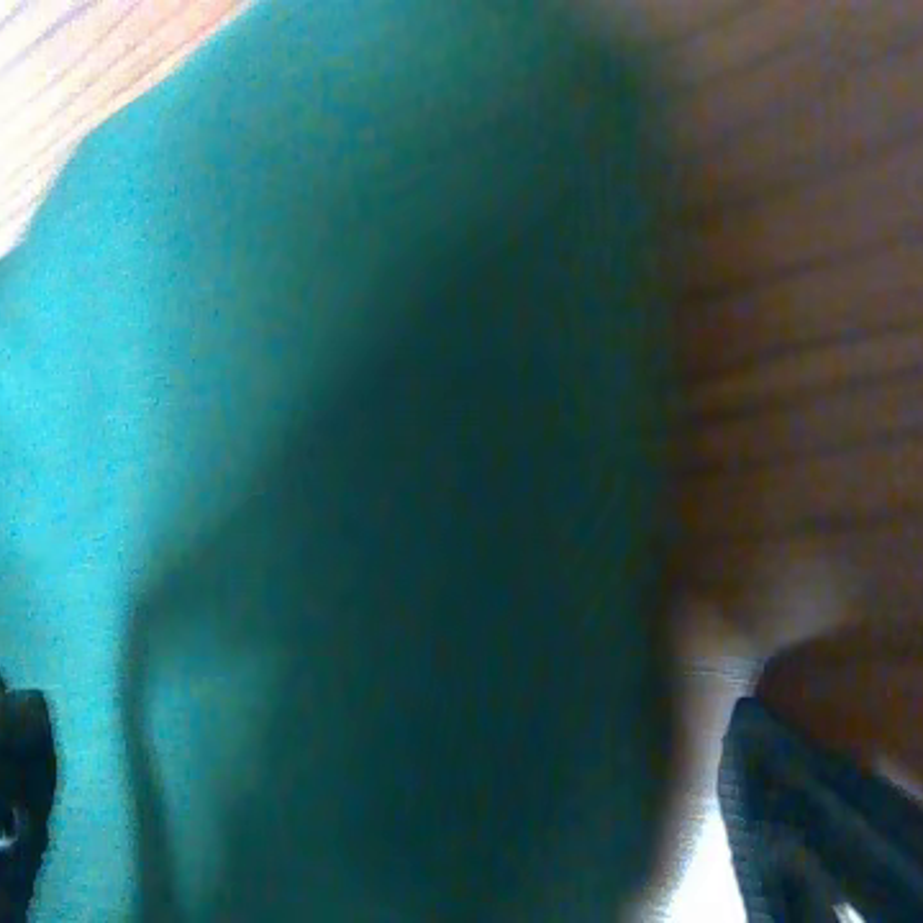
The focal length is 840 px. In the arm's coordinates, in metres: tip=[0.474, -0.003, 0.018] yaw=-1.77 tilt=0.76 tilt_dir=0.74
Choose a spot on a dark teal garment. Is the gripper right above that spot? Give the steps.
Dark teal garment: pixel (249, 496)
Spot straight below the gripper: (473, 721)
Offset right in the image ≈ -0.030 m
Offset up in the image ≈ 0.029 m
Image right, in the arm's axes = (cos(yaw), sin(yaw)) = (cos(-1.77), sin(-1.77)) = (-0.198, -0.980)
Image up, in the arm's axes = (-sin(yaw), cos(yaw)) = (0.980, -0.198)
Move = offset right * image right + offset up * image up = -0.030 * (-0.198, -0.980) + 0.029 * (0.980, -0.198) = (0.034, 0.024) m
Target = tip + move = (0.474, -0.003) + (0.034, 0.024) = (0.508, 0.021) m
Length of the move = sqrt(0.034^2 + 0.024^2) = 0.042 m
Lined up (within 0.02 m)? 0.042 >= 0.02, so no
